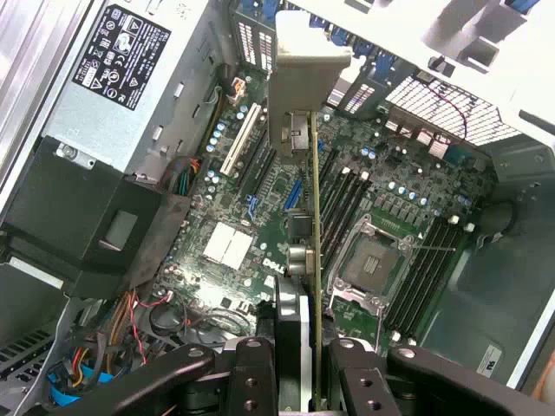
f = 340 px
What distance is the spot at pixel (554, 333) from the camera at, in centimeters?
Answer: 29.4 centimeters.
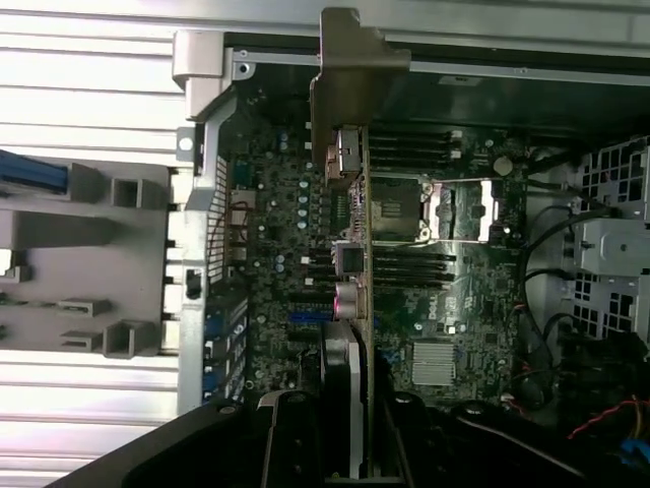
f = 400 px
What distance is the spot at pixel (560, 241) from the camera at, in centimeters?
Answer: 42.7 centimeters.
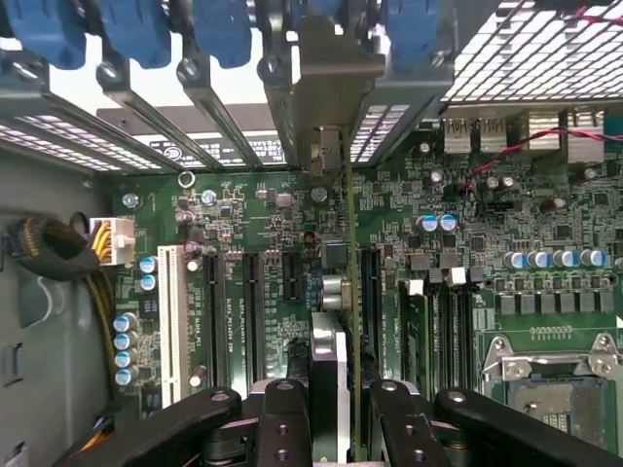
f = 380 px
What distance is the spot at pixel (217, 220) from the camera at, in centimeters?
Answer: 20.3 centimeters.
